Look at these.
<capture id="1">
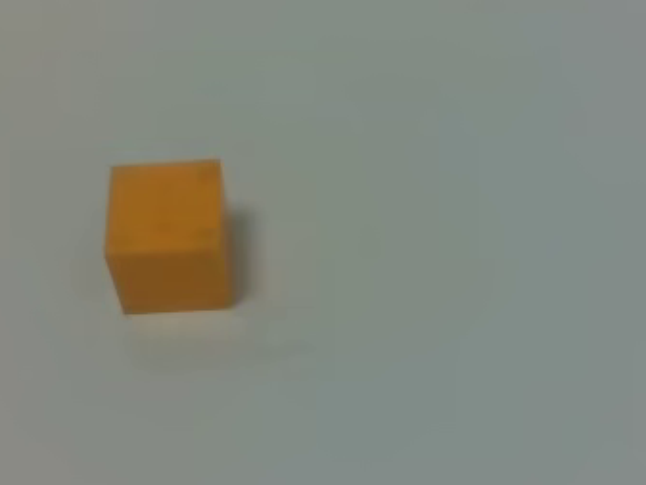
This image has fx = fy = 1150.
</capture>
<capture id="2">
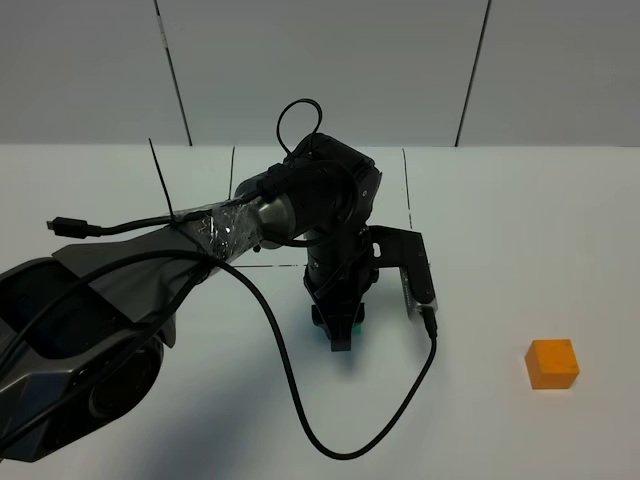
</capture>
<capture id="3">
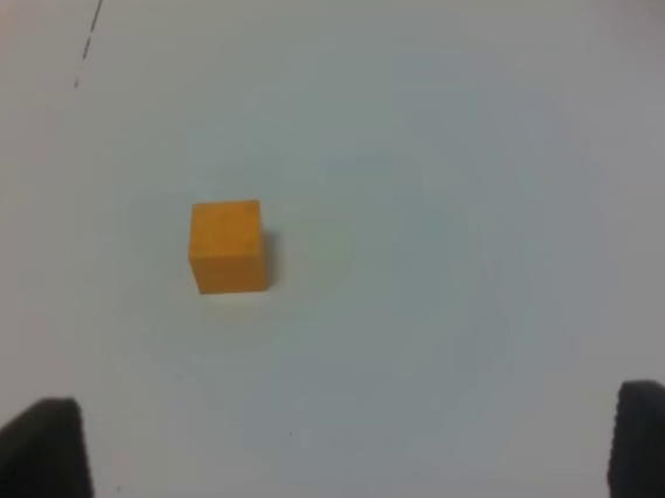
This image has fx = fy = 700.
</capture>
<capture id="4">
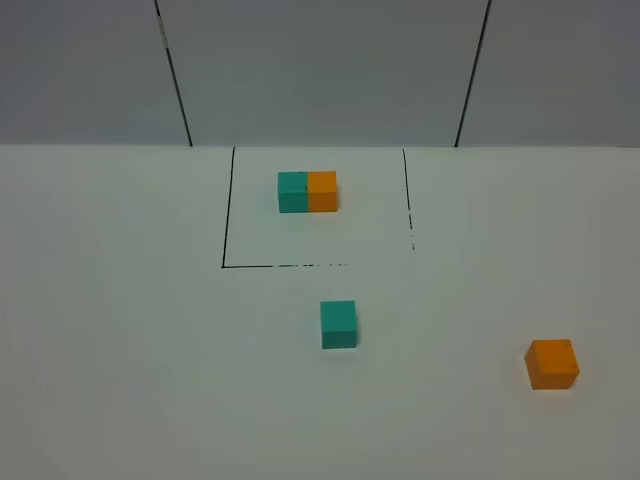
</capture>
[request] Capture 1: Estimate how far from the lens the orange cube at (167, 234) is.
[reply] That's 14.8 inches.
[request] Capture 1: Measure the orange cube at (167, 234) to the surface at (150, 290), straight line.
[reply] Around 1.0 inches, point to point.
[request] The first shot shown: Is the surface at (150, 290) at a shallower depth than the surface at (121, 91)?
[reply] yes
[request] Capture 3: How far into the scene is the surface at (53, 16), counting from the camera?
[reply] 22.8 inches.
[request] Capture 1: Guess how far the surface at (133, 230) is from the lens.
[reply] 14.9 inches or so.
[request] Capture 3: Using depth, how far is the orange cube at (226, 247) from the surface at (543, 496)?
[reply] Looks like 7.8 inches.
